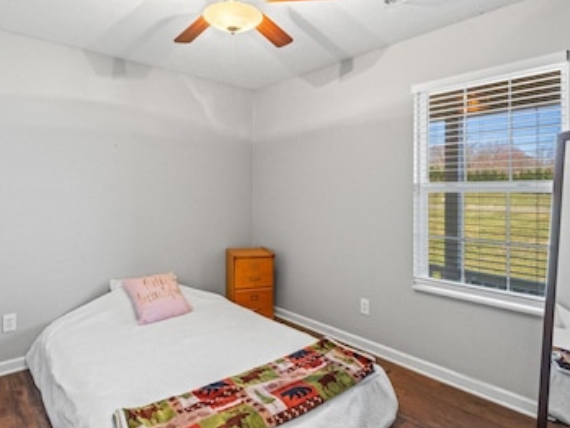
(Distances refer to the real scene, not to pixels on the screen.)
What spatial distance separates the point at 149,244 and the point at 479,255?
2623mm

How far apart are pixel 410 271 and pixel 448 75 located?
142cm

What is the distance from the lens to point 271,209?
162 inches

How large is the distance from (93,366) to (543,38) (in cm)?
318

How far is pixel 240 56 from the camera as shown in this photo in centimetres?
323

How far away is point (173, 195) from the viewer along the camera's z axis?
364 cm

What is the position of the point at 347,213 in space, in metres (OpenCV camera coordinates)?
(0.52, -0.02, 3.43)

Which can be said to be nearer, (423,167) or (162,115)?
(423,167)

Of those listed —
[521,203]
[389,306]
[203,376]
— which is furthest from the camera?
[389,306]

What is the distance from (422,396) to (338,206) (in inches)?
60.7

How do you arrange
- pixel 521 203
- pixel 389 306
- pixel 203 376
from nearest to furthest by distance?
pixel 203 376 < pixel 521 203 < pixel 389 306

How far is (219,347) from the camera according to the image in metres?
2.46

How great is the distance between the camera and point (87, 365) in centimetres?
218

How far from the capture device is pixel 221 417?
173 cm

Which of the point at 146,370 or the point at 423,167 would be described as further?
the point at 423,167

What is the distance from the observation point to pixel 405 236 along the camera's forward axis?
303 cm

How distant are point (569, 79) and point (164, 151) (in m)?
3.01

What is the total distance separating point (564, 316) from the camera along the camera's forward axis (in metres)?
2.03

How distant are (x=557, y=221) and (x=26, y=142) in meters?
3.40

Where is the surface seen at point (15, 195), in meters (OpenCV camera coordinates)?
(-1.98, -0.14, 2.74)

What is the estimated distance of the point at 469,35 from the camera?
262 centimetres

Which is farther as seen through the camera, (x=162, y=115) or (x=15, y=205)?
(x=162, y=115)

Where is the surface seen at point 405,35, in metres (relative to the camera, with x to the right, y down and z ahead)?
(0.87, -1.32, 2.86)
